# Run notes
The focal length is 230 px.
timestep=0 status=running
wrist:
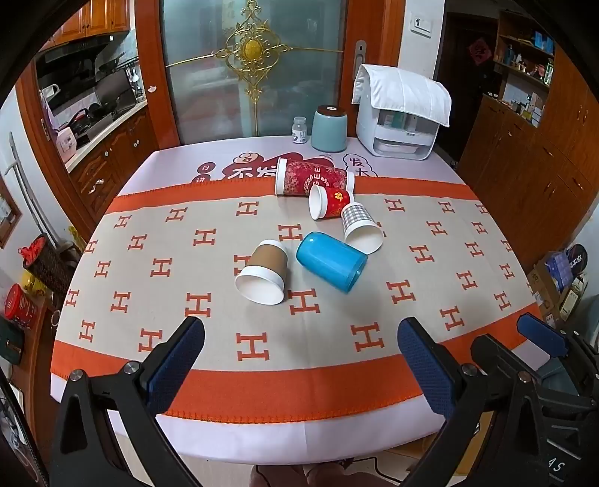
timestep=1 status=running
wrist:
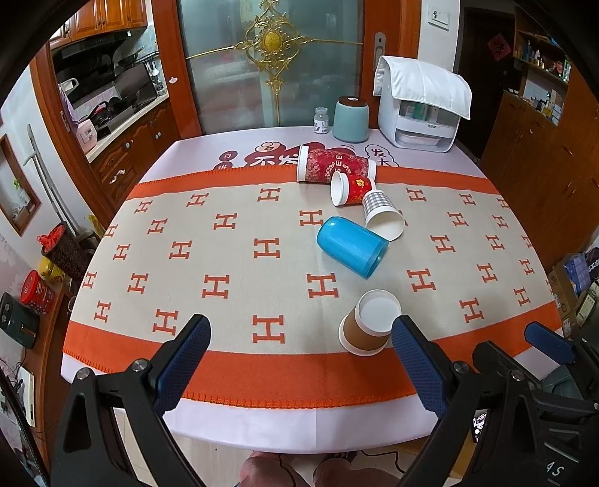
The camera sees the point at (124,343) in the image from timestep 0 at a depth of 11.7 in.
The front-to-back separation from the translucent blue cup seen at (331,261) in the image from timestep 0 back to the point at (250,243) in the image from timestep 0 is 3.5 in.
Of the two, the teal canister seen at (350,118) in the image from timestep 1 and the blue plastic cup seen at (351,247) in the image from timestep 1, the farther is the teal canister.
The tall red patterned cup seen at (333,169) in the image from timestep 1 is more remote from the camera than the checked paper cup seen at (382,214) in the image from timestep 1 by 3.4 in.
